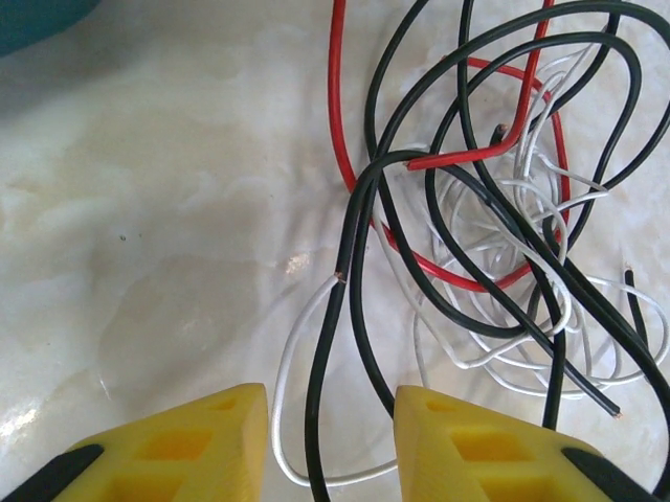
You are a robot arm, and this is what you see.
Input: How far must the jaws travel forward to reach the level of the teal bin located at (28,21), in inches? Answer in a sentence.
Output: For the fingertips to be even with the teal bin located at (28,21), the arm must advance 0.9 inches.
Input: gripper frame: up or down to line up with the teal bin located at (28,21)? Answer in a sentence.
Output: For pointing at the teal bin located at (28,21), the required vertical shift in the gripper's own frame is up.
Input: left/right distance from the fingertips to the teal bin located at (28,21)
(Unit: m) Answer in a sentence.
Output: The left/right displacement of the teal bin located at (28,21) relative to the tool tip is 0.060 metres left.
